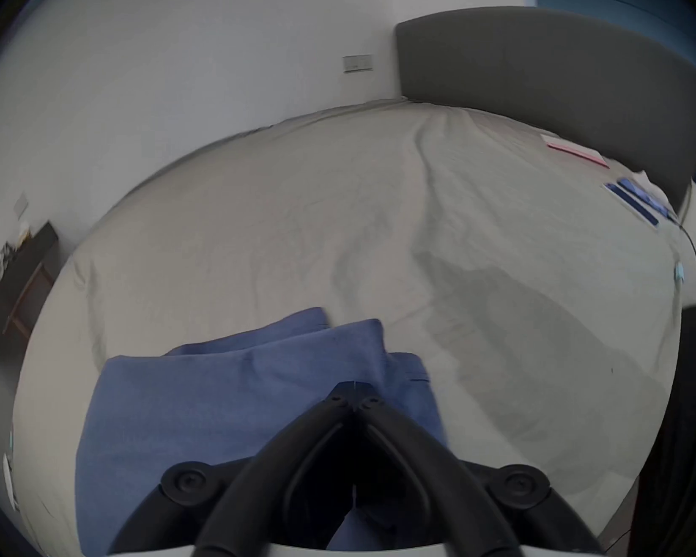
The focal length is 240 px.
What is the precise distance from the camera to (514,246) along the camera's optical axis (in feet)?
0.671

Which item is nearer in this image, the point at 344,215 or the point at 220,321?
the point at 220,321

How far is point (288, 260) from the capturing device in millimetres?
240

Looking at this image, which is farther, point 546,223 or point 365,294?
point 546,223

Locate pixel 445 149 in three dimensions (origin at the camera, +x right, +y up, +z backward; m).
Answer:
(0.191, 0.260, -0.410)

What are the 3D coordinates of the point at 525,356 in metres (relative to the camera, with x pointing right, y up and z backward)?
(0.123, -0.054, -0.131)

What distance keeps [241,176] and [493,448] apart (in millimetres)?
593

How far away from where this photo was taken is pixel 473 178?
0.311 meters

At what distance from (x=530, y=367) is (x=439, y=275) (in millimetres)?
105

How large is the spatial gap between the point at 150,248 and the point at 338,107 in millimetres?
1245

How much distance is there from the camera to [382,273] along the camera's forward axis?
20.7cm

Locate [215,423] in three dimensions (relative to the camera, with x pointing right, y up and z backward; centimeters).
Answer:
(-8.7, -9.4, -12.3)

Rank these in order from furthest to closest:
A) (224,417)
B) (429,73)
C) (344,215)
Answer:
(429,73)
(344,215)
(224,417)

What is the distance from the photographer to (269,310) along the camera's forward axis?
19.8 cm

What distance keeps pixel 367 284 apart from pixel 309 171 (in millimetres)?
307

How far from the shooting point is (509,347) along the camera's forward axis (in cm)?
13.9

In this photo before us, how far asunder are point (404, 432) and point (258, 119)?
4.536 ft

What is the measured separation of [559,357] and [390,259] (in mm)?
166

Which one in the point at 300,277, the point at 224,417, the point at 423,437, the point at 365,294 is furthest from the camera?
the point at 300,277

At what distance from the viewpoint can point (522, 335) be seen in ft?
0.467

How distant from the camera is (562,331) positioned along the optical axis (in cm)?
13.5

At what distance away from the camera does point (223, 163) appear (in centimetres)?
63.6

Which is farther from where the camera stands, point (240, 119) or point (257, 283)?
point (240, 119)
